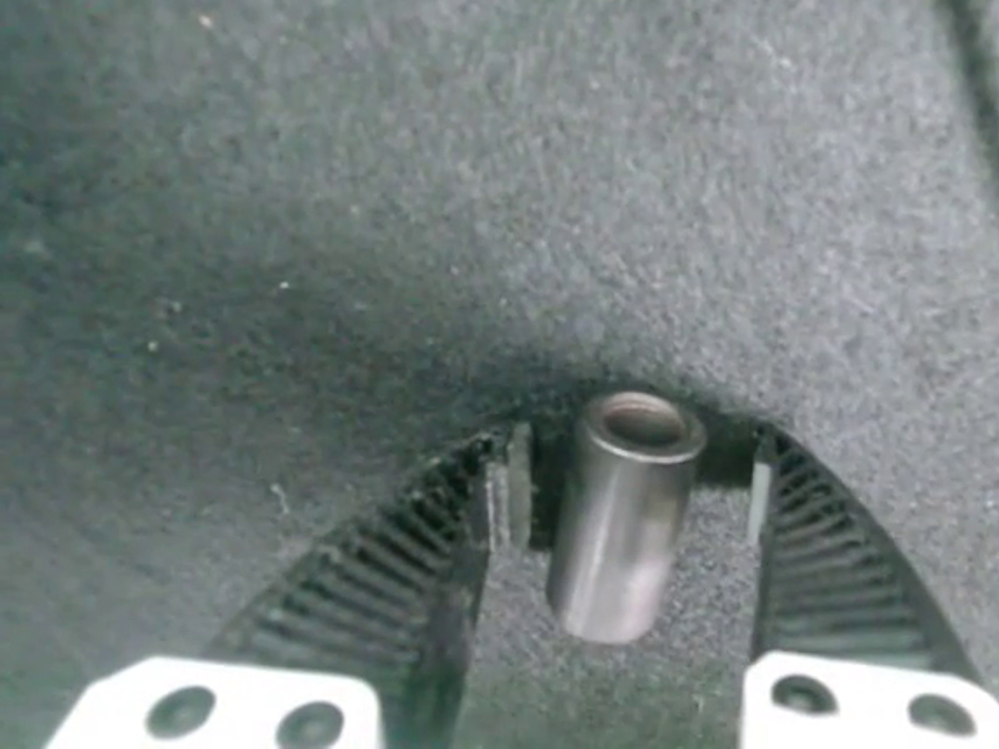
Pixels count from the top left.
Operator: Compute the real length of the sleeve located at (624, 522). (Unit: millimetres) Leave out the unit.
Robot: 45
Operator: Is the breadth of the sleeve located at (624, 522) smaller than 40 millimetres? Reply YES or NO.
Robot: YES
